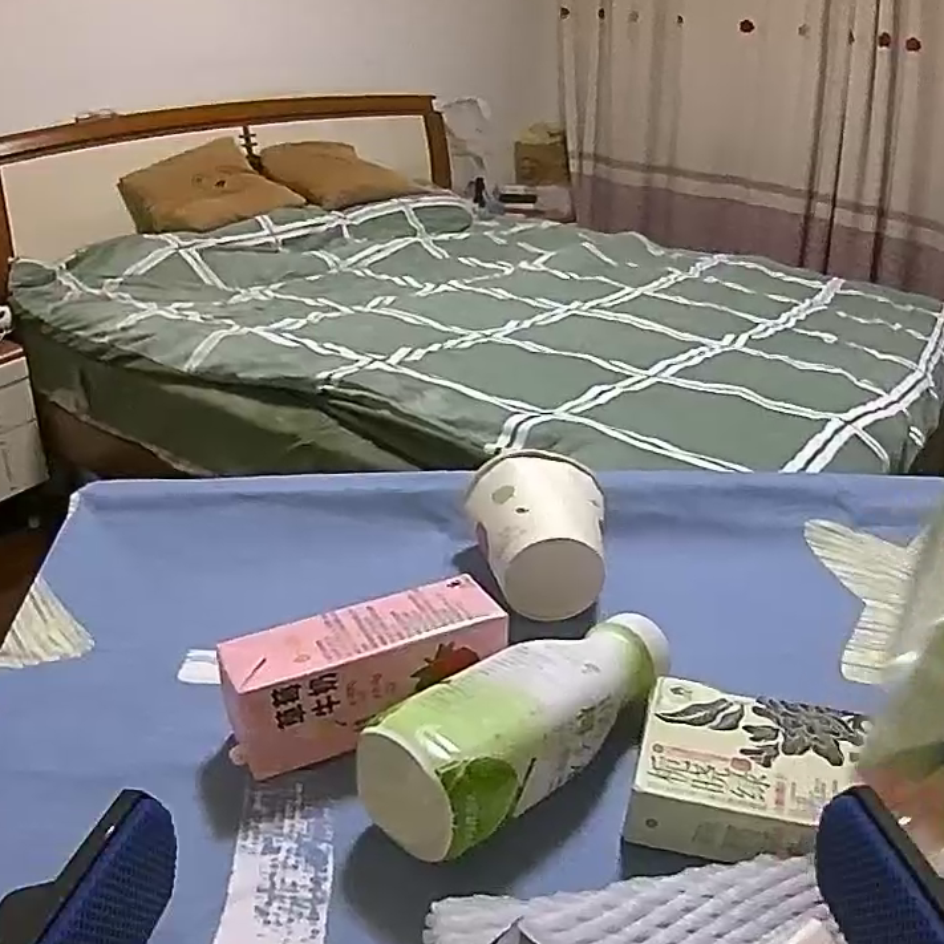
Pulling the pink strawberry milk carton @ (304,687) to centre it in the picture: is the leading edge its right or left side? right
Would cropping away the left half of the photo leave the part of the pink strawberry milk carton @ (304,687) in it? no
